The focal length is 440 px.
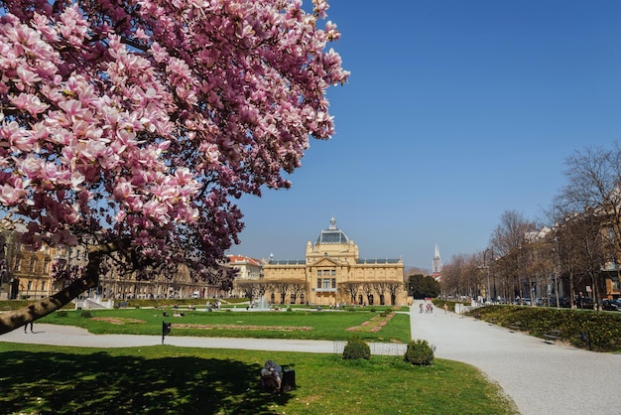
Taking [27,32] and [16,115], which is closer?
[27,32]

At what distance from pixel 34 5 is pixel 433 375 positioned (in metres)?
14.5

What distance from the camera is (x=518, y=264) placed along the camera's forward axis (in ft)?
183

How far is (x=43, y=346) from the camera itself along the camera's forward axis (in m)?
21.6

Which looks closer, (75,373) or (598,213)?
(75,373)

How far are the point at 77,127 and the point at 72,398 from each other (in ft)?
32.2

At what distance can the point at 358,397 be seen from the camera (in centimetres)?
1142

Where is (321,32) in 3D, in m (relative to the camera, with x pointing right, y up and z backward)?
(0.14, 2.18, -5.45)

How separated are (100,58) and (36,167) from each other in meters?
2.25

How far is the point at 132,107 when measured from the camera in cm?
424

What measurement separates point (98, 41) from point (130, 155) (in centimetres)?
237

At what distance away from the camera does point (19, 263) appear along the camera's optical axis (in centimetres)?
6938

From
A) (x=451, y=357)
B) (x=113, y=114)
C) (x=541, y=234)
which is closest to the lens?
(x=113, y=114)

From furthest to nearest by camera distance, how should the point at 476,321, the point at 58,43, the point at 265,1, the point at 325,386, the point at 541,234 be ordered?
the point at 541,234, the point at 476,321, the point at 325,386, the point at 265,1, the point at 58,43

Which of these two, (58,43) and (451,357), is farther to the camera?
(451,357)

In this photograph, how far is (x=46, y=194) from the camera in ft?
12.2

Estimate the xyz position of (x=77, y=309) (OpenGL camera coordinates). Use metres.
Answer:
(-28.56, -12.48, -53.66)

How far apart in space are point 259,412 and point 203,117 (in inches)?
272

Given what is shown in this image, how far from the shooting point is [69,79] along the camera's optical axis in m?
3.63

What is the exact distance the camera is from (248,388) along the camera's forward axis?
1198cm

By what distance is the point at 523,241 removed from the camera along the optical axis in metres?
55.5

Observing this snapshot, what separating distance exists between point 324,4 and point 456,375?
13.4m

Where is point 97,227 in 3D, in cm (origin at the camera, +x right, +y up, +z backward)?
(-451, -43, -927)
